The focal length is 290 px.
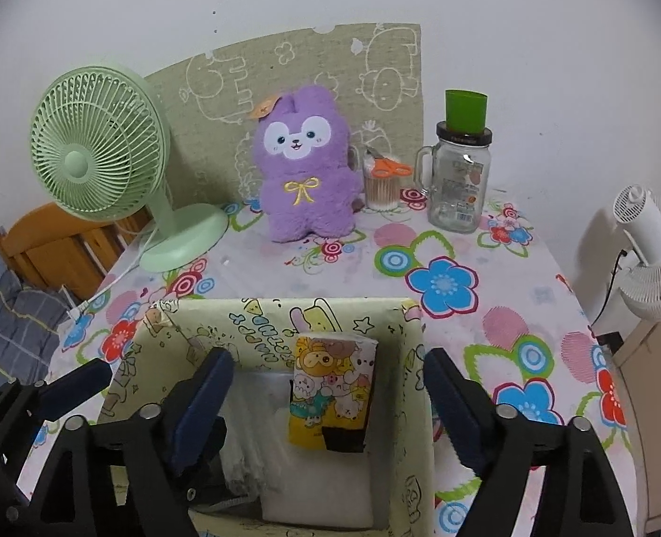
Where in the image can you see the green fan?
(99, 159)

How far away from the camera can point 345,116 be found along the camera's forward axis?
0.411m

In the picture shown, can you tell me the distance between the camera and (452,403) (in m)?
0.083

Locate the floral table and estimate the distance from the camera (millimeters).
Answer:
[471,253], 340 millimeters

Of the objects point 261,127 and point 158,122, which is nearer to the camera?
point 158,122

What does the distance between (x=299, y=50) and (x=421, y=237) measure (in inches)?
12.94

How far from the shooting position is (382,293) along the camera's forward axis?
310 millimetres

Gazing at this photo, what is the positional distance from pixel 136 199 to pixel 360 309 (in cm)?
31.6

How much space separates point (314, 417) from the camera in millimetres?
158

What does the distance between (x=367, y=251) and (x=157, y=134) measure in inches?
11.53

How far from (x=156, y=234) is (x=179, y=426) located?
0.455 m

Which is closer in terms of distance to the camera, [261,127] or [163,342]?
[163,342]

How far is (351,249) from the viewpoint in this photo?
1.224 ft

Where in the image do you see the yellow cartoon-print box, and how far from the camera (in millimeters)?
(283, 325), 193 millimeters

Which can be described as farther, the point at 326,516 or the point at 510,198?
the point at 510,198

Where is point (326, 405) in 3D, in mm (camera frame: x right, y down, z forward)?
(-3, 82, 160)

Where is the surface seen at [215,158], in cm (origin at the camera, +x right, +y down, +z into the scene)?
(-20.4, -19.8, 46.3)

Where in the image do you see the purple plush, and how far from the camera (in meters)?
(306, 164), 0.351 meters

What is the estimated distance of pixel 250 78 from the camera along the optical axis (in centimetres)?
36.9

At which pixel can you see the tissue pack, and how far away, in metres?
(330, 394), 0.161 metres

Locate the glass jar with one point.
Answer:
(458, 188)

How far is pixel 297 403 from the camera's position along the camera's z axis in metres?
0.162

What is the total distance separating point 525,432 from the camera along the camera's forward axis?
59 millimetres
